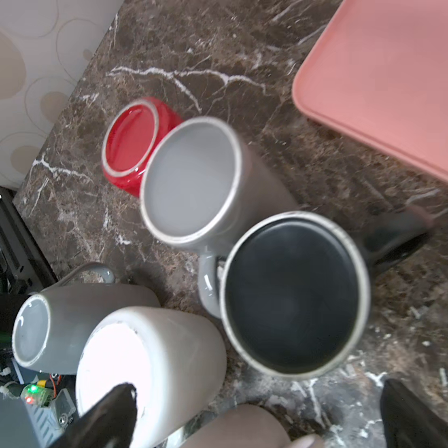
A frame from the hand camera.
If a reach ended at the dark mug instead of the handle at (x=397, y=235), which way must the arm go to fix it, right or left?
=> right
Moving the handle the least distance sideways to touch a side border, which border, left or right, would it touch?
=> right
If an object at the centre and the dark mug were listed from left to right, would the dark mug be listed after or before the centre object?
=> after
